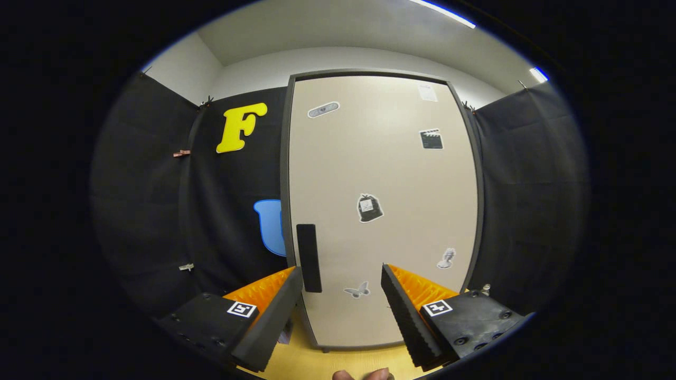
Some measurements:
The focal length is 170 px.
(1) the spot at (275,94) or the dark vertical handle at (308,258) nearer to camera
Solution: It looks like the dark vertical handle at (308,258) is nearer.
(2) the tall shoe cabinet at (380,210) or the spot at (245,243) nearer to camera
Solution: It looks like the tall shoe cabinet at (380,210) is nearer.
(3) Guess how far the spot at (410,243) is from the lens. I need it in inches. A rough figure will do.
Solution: That's 11 inches.
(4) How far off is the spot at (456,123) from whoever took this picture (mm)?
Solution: It's roughly 270 millimeters from the lens.
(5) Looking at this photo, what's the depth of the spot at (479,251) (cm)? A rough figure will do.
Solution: 80 centimeters, roughly.
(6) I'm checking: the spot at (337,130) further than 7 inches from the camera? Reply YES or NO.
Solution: YES
